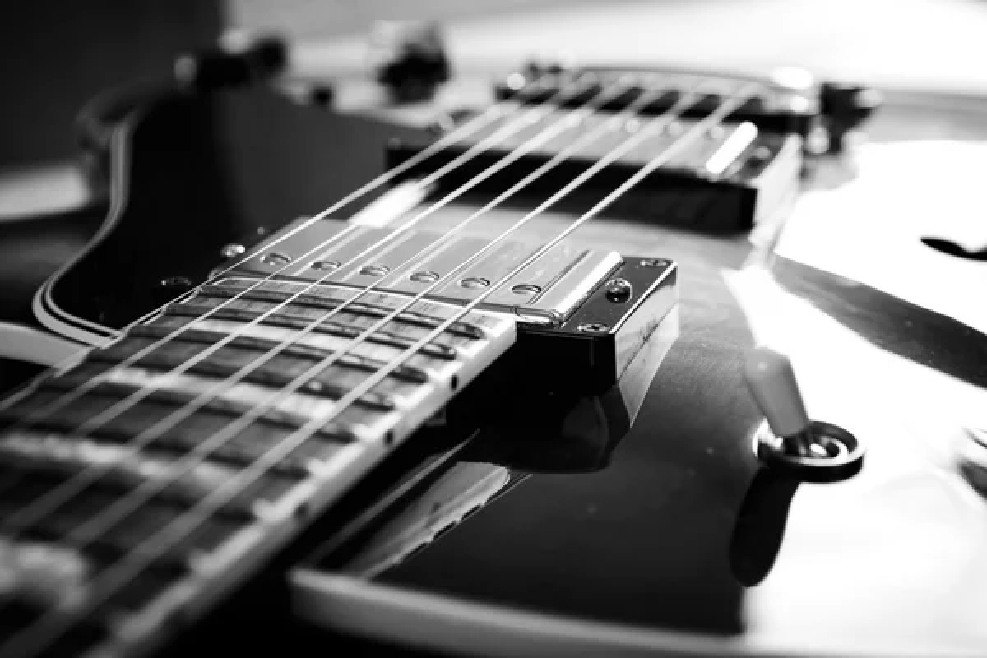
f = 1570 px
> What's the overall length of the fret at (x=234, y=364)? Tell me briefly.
About 5.1 centimeters, I think.
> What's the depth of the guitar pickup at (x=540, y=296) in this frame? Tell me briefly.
29.5 centimeters from the camera.
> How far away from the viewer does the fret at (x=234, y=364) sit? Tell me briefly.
26.9 centimeters from the camera.
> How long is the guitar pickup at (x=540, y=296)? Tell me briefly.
Somewhere around 8.3 centimeters.
